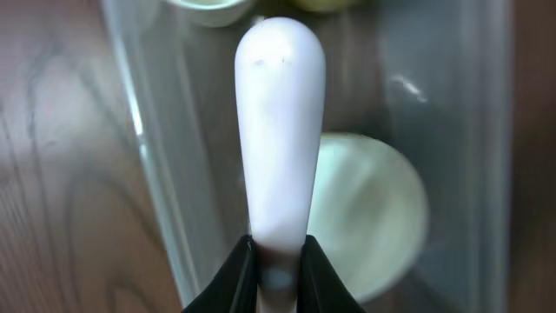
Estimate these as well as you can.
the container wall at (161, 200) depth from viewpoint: 23.4 cm.
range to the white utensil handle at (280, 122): 7.3 cm.
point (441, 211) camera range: 27.3 cm.
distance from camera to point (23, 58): 20.3 cm.
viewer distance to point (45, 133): 21.3 cm.
